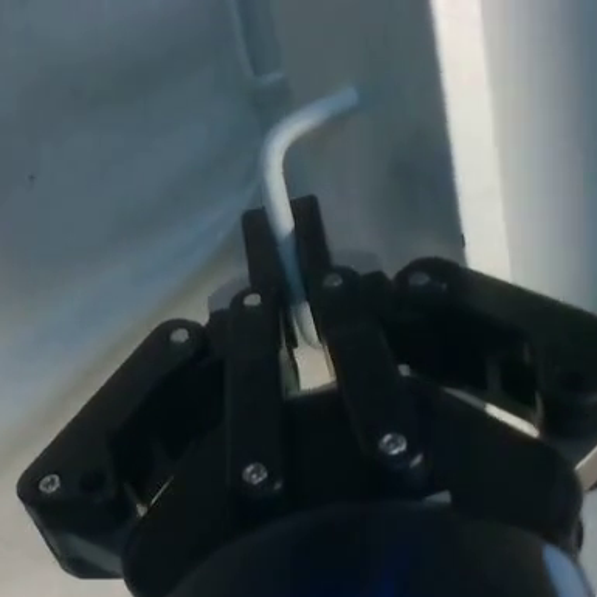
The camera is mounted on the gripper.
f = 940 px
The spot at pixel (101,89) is 0.0 cm above the table.
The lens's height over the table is 47.5 cm.
